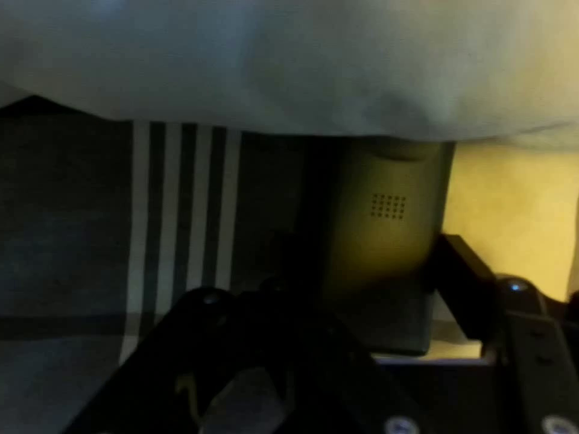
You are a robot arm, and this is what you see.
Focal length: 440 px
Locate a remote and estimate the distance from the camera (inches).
[389, 241], 5.9 inches
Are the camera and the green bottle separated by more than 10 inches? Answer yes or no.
Not in this picture.
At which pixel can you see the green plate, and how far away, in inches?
Not in the image.
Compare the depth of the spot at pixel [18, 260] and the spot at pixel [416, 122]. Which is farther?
The spot at pixel [18, 260].
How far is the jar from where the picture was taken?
Not in view.
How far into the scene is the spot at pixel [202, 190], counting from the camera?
6.2 inches.
